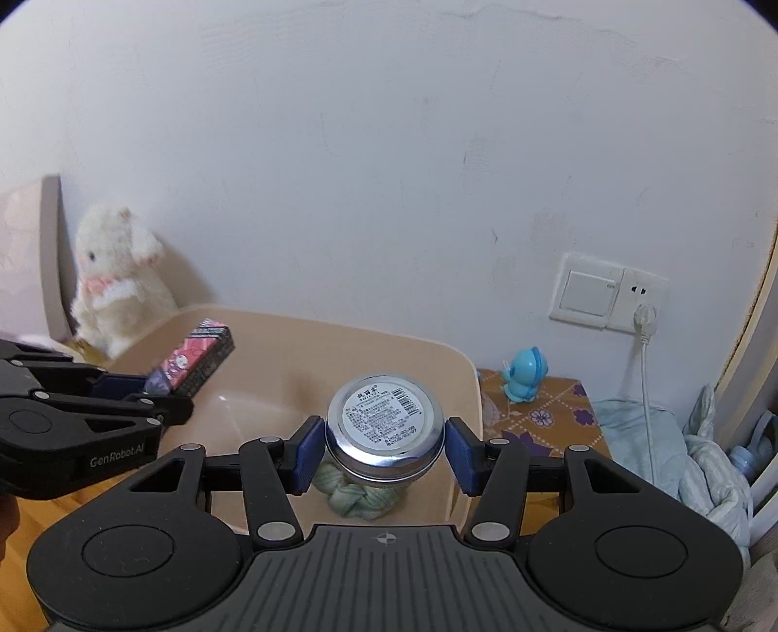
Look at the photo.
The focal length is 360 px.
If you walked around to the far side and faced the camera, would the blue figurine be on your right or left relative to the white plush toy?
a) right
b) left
b
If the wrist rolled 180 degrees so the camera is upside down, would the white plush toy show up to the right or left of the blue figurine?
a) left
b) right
b
